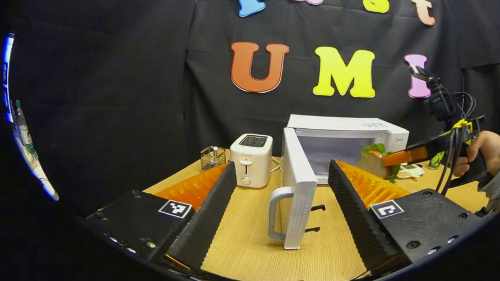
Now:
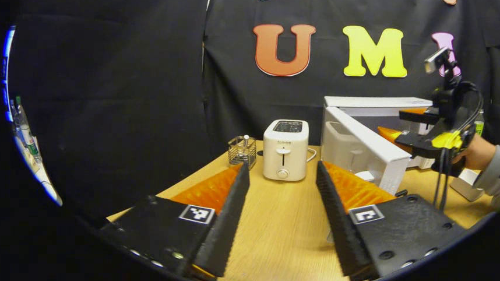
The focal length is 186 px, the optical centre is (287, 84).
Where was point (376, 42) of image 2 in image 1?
[346, 63]
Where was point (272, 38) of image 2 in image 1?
[248, 55]
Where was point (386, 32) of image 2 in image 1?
[358, 54]
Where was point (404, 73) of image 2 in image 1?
[372, 94]
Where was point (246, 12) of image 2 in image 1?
[226, 28]
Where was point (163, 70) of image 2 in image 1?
[146, 82]
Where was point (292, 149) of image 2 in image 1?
[253, 161]
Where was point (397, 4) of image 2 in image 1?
[372, 26]
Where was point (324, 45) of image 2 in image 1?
[296, 65]
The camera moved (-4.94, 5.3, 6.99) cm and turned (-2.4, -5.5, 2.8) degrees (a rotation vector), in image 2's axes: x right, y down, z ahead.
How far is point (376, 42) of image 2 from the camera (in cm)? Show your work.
In image 1: (346, 63)
Lens distortion: too large to triangulate
Depth ≈ 82.9 cm
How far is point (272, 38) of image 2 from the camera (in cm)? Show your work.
In image 1: (248, 55)
Lens distortion: too large to triangulate
Depth ≈ 87.0 cm
